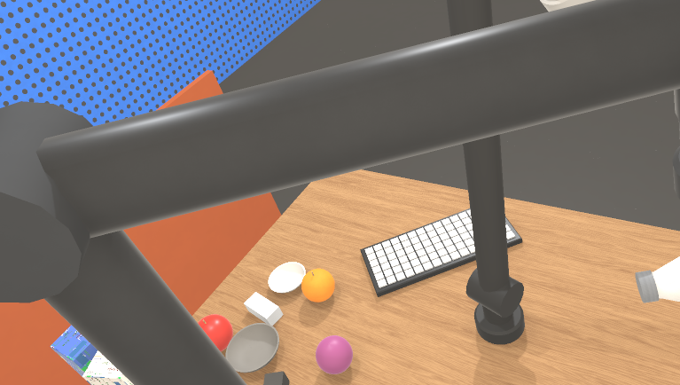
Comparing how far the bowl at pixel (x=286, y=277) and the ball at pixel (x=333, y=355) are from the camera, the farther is the bowl.
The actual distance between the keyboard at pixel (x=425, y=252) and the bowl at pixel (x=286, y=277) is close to 298 mm.
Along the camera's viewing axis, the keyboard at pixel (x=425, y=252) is 1086 mm out.
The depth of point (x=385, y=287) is 1051 mm.
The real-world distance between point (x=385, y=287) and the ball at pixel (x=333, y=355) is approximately 189 mm.
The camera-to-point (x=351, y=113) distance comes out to 328 mm.
